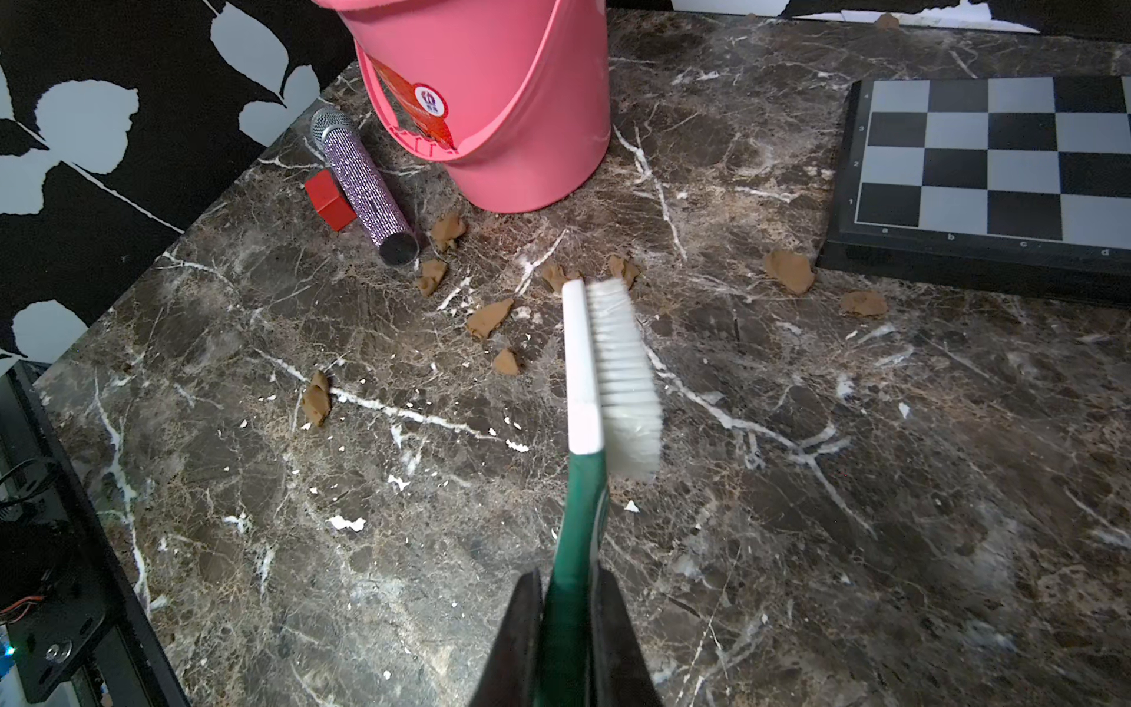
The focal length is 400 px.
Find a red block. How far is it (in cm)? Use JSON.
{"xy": [324, 192], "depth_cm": 41.3}
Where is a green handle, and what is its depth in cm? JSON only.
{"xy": [563, 654], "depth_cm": 7.5}
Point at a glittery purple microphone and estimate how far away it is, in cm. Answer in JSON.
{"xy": [331, 128], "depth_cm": 42.9}
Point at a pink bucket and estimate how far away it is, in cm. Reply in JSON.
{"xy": [492, 69], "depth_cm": 24.8}
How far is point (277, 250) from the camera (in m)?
0.440
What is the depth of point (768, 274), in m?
0.281
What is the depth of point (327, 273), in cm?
40.3
